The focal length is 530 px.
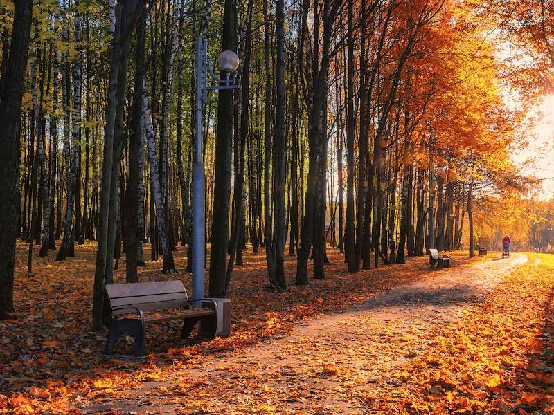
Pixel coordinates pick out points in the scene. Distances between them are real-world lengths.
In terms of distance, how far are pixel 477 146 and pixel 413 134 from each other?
344 cm

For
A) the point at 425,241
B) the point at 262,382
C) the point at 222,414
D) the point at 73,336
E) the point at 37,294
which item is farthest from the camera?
the point at 425,241

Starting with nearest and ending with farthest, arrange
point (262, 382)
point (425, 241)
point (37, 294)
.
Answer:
point (262, 382) < point (37, 294) < point (425, 241)

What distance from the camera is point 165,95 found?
55.6ft

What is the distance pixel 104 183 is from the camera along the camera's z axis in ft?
25.3

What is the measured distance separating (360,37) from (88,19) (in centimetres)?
1062

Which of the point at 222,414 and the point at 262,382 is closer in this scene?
the point at 222,414

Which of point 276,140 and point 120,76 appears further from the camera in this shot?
point 276,140

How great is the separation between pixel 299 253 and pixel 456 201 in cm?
2926

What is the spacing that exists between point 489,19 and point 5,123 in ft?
48.2

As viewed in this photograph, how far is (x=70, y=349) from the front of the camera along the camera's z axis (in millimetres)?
6774

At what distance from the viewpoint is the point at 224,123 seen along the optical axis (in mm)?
9496

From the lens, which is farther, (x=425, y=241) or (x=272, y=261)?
(x=425, y=241)

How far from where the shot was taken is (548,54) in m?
17.0

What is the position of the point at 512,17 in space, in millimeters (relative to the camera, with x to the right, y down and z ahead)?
(7166, -5796, 16237)

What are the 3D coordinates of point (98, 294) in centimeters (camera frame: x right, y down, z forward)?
(-258, 126, 763)

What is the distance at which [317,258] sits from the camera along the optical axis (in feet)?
51.4

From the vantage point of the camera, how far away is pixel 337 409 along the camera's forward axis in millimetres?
4437

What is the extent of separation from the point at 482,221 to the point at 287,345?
140 feet

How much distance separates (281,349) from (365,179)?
14306 millimetres

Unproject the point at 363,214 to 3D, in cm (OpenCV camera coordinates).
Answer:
(337, 28, 2058)

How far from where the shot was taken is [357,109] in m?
21.5

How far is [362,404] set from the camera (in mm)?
4549
